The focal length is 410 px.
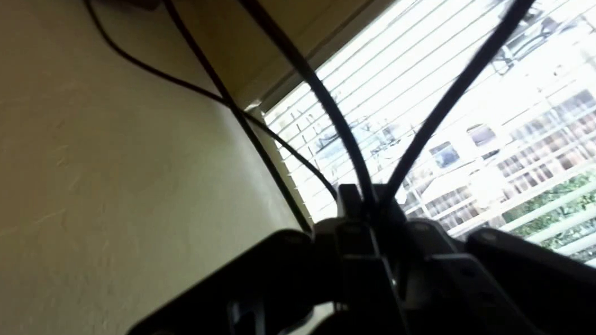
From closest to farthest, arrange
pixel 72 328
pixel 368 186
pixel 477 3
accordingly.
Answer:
pixel 368 186 → pixel 72 328 → pixel 477 3

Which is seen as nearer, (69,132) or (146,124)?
(69,132)

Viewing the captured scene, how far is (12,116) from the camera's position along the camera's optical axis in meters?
0.334

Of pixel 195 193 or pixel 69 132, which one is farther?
pixel 195 193

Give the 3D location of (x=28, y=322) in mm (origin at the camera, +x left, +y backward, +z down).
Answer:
(169, -258, 97)

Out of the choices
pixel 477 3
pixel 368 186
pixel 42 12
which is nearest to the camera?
pixel 368 186

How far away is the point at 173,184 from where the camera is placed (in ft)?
1.452

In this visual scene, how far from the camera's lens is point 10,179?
0.992 feet

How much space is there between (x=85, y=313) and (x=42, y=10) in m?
0.332

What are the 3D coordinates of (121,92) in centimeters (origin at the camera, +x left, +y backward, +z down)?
(20.0, -46.0, -8.4)

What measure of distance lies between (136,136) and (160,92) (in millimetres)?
108

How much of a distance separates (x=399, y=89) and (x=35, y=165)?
0.455 m

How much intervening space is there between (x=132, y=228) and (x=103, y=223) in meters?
0.027

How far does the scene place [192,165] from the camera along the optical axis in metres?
0.490

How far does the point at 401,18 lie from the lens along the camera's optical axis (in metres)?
0.549

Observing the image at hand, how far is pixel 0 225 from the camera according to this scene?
28.0 cm

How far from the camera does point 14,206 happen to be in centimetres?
29.4

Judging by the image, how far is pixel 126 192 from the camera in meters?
0.383

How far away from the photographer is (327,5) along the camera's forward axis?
55.0 centimetres

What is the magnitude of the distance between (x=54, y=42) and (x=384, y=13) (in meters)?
0.389

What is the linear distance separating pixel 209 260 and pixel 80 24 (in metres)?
0.311

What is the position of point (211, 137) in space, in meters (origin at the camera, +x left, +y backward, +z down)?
(0.119, -0.564, -0.041)

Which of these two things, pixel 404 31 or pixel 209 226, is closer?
pixel 209 226
